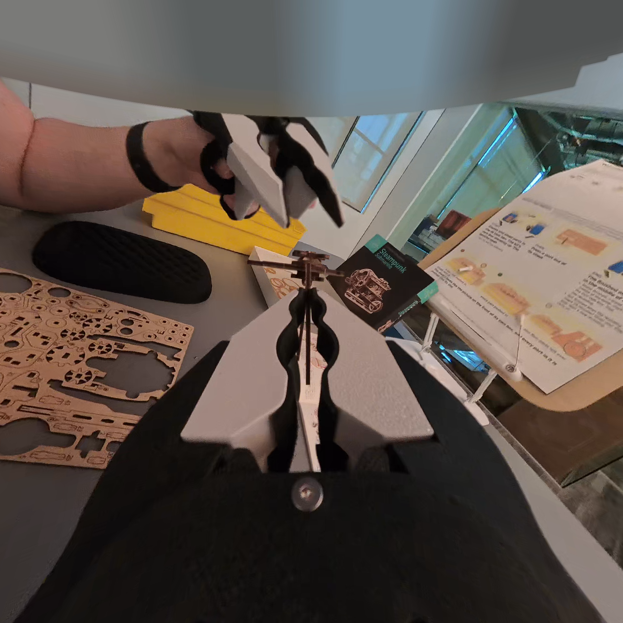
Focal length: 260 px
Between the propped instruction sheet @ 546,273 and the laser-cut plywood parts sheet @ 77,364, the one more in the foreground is the laser-cut plywood parts sheet.
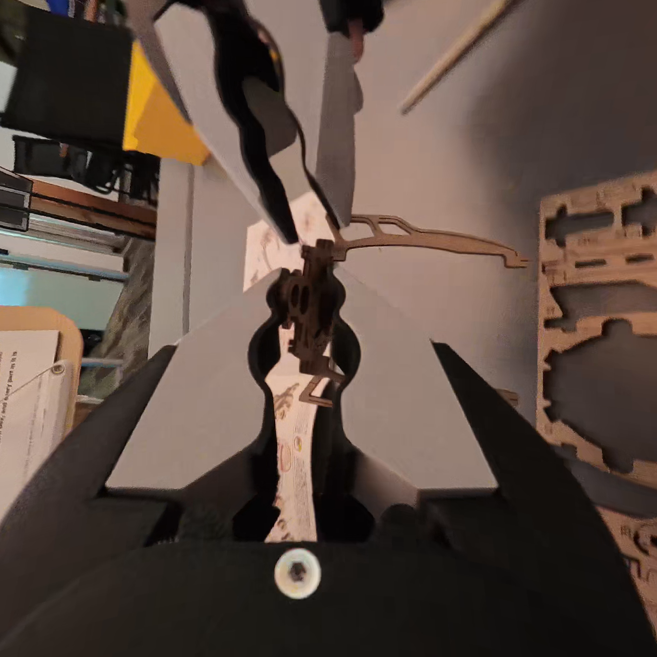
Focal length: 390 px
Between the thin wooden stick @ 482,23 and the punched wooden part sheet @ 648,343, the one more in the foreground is the punched wooden part sheet.
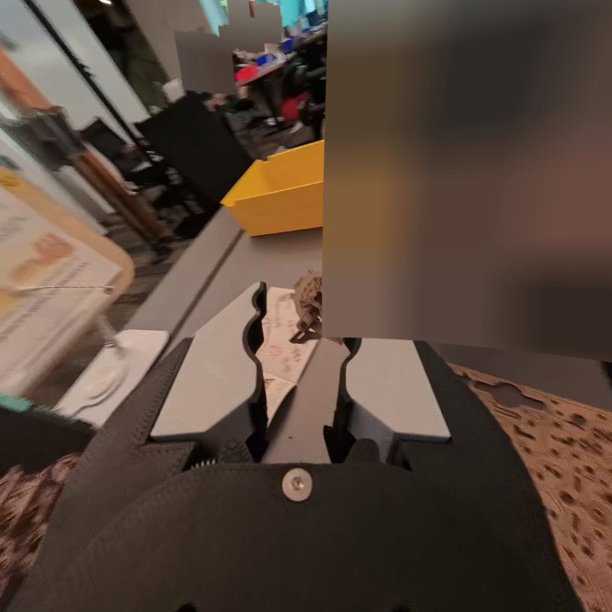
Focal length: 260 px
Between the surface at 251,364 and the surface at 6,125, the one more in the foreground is the surface at 251,364.
